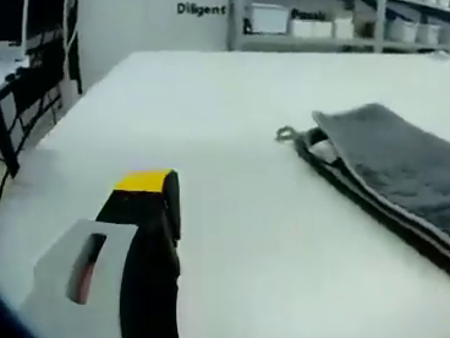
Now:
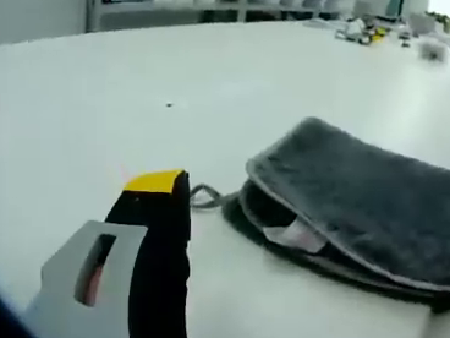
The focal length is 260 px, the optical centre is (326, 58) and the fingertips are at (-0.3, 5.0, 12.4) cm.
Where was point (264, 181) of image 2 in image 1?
[325, 128]
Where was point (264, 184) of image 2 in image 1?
[326, 130]
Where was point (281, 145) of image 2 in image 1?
[347, 113]
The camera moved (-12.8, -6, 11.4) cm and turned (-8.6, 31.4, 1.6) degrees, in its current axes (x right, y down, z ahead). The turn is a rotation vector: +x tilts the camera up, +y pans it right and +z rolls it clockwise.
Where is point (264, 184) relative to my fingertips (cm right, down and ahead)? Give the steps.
Same point in image 1: (326, 130)
Lens distortion: too large to triangulate
Estimated depth ~ 17.5 cm
Right of the camera ~ -4.6 cm
Down from the camera ~ 9.4 cm
From the fingertips = (right, down, depth) - fingertips = (-4.6, 9.4, 17.5) - (-0.3, 5.0, 12.4) = (-4.3, 4.4, 5.1) cm
Would closing now pinch that exact spot? no
